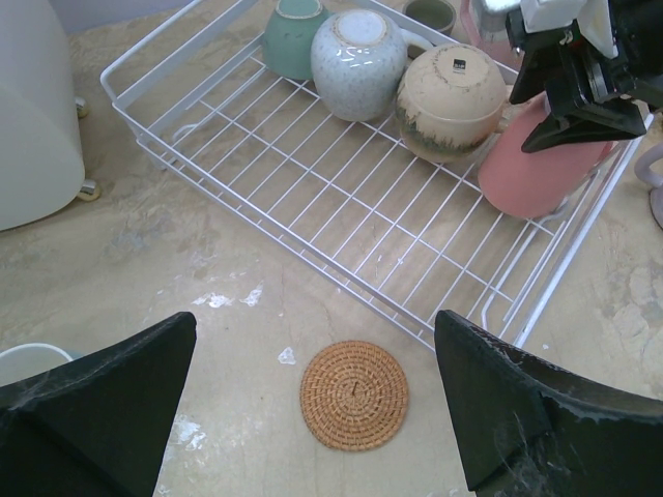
To bring the tool in line with the dish rack at <401, 228>, nudge it right.
Centering the tool tip on the pink mug at <525, 185> calls for a sideways translation of 176 mm to the right.
The teal mug at <293, 25> lies roughly 378 mm from the fingertips.
